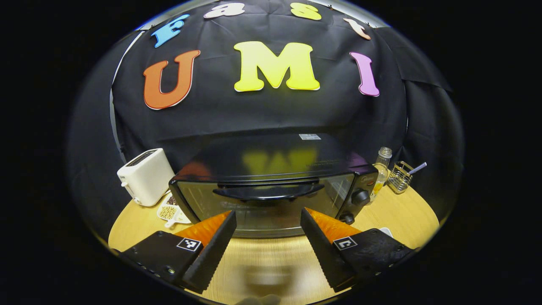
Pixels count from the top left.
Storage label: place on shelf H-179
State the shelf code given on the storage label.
The storage label gives shelf H-179.
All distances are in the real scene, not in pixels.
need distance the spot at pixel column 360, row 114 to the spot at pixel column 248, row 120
~0.514 m.
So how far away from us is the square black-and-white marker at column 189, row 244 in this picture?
~0.059 m.
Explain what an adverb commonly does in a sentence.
An adverb commonly modifies a verb, an adjective or another adverb, often telling how, when or where something happens.
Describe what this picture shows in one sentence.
A fisheye view past two black and orange gripper fingers shows a dark countertop appliance on a round wooden table, with a white toaster-like object to its left, a small bottle and a wire holder to its right, and colorful letters on a black cloth behind it.
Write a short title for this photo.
Gripper Facing a Dark Countertop Appliance
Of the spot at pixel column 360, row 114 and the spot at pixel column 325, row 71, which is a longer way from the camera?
The spot at pixel column 360, row 114.
